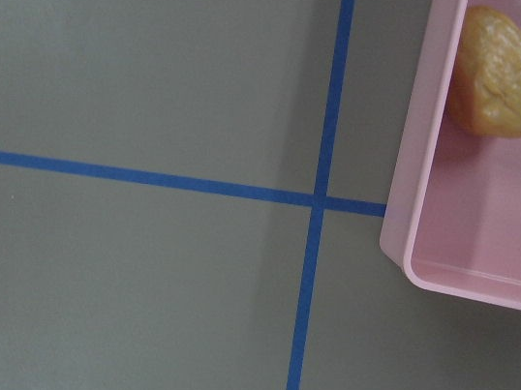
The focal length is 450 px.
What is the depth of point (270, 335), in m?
0.359
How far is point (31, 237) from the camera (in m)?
0.370
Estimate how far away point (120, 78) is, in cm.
36.0
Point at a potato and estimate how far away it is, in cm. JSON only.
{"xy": [498, 76], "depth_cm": 28.8}
